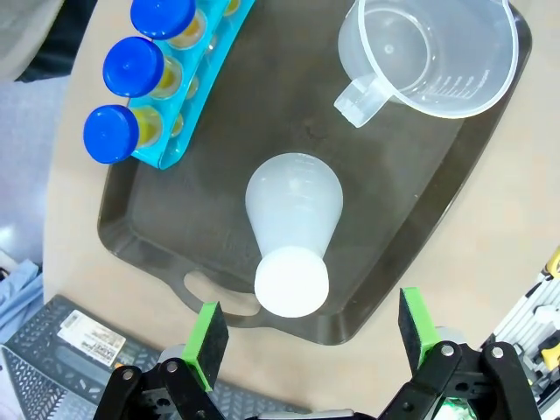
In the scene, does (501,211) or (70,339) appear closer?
(501,211)

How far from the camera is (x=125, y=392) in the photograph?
8.2 cm

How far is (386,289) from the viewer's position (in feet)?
0.958

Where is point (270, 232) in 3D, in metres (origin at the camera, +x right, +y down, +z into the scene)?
(-0.007, 0.010, 0.186)

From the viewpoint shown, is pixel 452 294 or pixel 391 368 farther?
pixel 391 368

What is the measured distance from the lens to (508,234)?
297 millimetres

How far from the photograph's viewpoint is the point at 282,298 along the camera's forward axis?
15.8 centimetres

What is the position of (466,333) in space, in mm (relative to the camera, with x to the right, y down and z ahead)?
(245, 159, 355)

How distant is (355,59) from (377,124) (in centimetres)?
9.6

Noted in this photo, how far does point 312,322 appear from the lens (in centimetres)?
33.4

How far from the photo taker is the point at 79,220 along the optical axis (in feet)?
1.027

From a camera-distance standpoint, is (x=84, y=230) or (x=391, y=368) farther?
(x=391, y=368)

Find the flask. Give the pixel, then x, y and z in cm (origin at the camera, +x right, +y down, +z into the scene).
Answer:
(290,229), at (0.4, 0.8, 17.8)

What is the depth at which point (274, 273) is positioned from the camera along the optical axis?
0.156m

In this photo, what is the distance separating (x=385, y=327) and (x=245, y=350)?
17.5 cm

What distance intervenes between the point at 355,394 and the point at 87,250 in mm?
411

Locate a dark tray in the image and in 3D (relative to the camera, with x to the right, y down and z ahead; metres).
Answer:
(437, 218), at (0.137, 0.003, 0.261)

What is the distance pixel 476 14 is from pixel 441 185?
0.157 meters

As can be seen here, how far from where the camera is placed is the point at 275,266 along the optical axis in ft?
0.510
